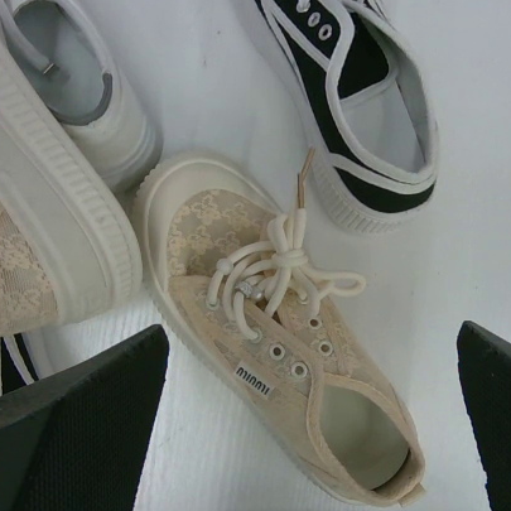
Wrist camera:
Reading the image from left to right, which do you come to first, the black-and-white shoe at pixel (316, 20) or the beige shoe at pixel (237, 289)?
the beige shoe

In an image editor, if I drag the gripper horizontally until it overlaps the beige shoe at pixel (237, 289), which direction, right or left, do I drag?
left

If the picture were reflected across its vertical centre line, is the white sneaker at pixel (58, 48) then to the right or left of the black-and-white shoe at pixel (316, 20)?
right

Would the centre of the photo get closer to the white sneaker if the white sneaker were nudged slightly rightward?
yes

